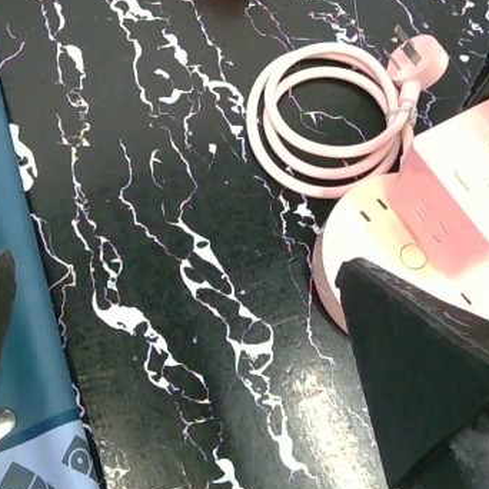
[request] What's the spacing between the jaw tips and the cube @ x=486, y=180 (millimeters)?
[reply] 157 mm.
